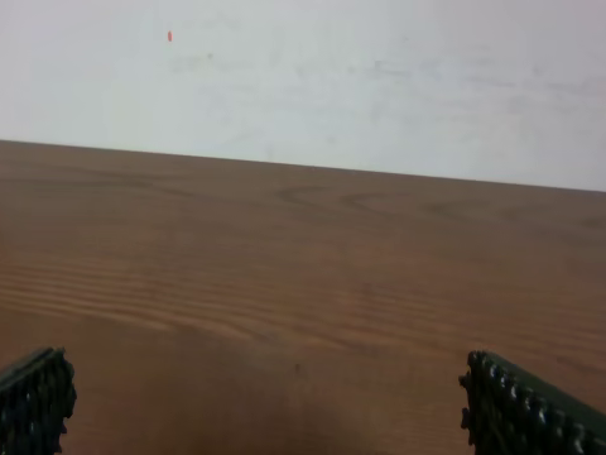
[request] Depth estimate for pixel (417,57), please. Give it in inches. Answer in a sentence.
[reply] In camera coordinates, pixel (417,57) has a depth of 21.3 in.
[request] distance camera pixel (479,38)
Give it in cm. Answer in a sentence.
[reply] The distance between the lens and pixel (479,38) is 53.2 cm.
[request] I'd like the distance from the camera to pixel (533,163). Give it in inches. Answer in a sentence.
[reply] In this image, the depth of pixel (533,163) is roughly 24.3 in.
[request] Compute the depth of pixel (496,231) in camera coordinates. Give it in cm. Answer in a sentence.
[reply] Pixel (496,231) is at a depth of 50.0 cm.
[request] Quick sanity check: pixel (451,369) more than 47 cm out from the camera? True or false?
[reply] False.
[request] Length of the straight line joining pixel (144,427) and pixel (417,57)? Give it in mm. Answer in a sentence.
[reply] Pixel (417,57) lies at a distance from pixel (144,427) of about 516 mm.
